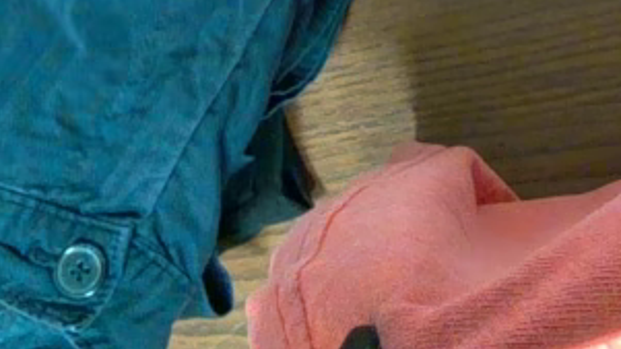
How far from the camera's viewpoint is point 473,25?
12.04 inches

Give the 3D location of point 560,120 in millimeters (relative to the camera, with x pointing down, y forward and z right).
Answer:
(-24, 291, 113)

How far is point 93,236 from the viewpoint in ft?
0.777

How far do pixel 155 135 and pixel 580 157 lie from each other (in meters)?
0.180

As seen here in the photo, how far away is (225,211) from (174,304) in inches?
2.50

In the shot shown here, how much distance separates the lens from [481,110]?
30.2 centimetres

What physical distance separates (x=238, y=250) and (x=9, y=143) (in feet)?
0.397

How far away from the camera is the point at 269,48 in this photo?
236 millimetres

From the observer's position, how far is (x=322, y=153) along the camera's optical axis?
324 millimetres

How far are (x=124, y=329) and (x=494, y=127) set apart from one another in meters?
0.174

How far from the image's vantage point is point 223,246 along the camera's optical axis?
0.320m

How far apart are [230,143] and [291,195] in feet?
0.236

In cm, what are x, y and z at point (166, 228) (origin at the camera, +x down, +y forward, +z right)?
(1.8, 23.8, -4.8)

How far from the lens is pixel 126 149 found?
0.237m

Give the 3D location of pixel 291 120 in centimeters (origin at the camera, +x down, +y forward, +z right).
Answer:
(-2.6, 32.9, -0.8)

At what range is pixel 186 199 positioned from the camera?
0.238 m

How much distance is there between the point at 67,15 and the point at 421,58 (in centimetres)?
15.3

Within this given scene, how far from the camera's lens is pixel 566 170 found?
0.946 ft
